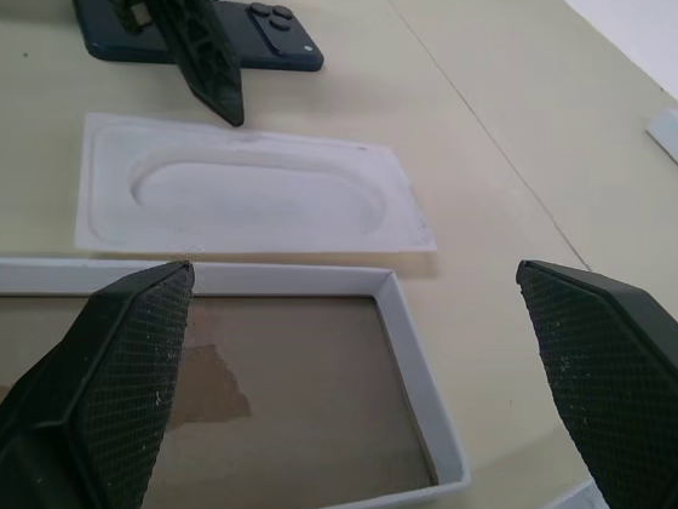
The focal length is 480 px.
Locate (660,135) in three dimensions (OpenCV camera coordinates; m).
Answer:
(0.324, -0.121, 0.491)

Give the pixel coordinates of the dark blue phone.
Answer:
(242, 41)

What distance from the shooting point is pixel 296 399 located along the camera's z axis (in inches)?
7.62

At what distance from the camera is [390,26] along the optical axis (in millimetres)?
445

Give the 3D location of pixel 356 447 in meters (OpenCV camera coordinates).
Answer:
(0.007, 0.076, 0.189)

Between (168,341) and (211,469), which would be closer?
(168,341)

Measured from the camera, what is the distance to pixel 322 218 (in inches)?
10.15

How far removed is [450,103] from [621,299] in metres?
0.35

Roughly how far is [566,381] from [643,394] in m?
0.02

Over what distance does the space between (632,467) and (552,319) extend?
2.9cm

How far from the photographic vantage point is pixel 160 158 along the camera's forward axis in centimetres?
23.9

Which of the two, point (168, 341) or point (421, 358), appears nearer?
point (168, 341)

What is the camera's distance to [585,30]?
0.65m

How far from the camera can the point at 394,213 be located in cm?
28.0

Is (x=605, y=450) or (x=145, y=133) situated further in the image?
(x=145, y=133)

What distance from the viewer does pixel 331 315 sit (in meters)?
0.22

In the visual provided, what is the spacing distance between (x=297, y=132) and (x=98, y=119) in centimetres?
11.4

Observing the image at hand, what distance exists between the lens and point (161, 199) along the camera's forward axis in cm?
22.8
